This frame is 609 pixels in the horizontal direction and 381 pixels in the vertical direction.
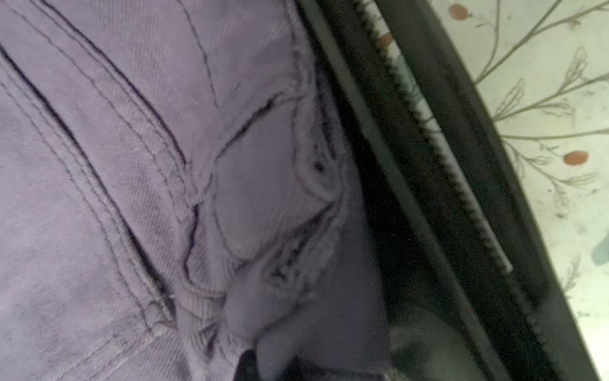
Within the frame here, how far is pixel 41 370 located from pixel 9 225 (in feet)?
0.147

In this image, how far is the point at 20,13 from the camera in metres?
0.095

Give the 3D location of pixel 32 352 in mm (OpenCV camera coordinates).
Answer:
(-87, 48, 117)

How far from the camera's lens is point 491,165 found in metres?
0.100

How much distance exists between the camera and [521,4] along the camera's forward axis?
153 mm

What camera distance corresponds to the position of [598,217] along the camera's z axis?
0.533 ft

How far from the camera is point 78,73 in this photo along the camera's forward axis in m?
0.096

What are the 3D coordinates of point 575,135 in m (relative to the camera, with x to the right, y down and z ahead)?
(0.106, -0.021, 0.158)

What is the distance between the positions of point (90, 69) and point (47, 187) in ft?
0.118

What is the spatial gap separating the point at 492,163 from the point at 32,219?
131 mm

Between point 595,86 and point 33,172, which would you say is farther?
point 595,86

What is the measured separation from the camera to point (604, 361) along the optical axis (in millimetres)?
174

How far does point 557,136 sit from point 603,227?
0.038 metres

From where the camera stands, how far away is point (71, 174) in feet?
0.338

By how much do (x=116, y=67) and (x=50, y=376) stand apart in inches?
3.69

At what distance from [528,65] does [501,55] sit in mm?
10

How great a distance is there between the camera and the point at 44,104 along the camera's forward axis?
0.327 feet

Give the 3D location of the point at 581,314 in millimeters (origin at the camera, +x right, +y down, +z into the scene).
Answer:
(114, 47, 172)

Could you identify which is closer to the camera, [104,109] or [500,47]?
[104,109]

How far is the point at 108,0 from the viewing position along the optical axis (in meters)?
0.091
